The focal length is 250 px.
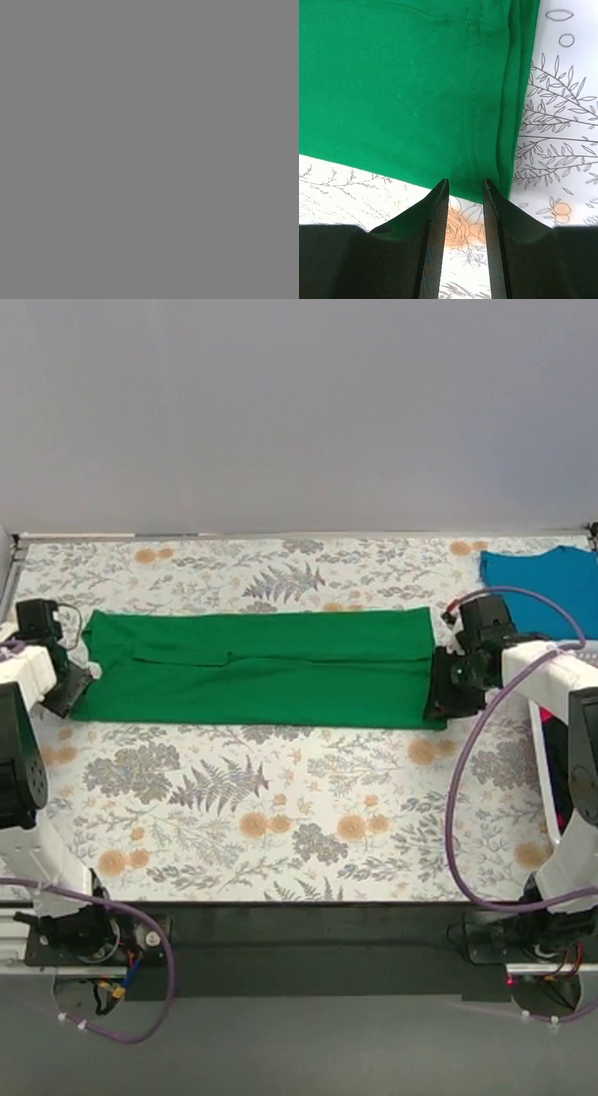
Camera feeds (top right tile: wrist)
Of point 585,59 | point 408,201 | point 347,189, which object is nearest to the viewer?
point 585,59

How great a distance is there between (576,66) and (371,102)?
12.0 centimetres

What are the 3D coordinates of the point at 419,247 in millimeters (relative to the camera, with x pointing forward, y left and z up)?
(64, 7, -25)

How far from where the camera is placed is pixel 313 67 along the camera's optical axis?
164 millimetres

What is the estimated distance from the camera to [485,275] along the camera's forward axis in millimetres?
201

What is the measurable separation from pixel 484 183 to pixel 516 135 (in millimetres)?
32

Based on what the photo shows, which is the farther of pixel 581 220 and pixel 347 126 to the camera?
pixel 347 126

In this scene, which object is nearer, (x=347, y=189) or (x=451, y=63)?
(x=451, y=63)

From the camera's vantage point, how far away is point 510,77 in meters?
0.121

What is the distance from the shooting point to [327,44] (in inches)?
6.01

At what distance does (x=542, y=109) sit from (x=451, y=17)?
2.55 inches

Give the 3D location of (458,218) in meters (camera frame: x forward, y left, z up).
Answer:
(0.181, -0.007, -0.051)

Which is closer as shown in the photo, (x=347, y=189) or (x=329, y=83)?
(x=329, y=83)

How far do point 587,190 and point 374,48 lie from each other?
0.481 ft

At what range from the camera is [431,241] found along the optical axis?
0.080 m

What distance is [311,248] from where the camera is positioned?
3.4 cm

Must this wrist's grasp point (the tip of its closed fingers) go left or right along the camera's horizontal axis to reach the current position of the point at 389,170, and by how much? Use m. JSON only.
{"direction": "left", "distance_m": 0.053}

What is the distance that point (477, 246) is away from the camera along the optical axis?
188 millimetres

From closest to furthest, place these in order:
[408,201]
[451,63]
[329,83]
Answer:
[451,63], [329,83], [408,201]

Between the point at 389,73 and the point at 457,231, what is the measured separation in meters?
0.123

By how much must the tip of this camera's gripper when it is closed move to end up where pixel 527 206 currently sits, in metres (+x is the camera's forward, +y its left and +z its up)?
(0.006, -0.041, -0.016)

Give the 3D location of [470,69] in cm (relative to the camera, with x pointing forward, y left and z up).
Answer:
(12.7, -1.2, 4.2)

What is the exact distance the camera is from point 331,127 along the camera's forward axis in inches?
7.14

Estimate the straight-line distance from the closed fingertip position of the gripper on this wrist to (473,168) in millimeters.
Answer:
11

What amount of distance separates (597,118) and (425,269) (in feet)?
0.346

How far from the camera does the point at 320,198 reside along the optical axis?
0.766 ft

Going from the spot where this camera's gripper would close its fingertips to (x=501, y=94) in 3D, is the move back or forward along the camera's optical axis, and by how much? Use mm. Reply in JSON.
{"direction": "back", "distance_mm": 22}
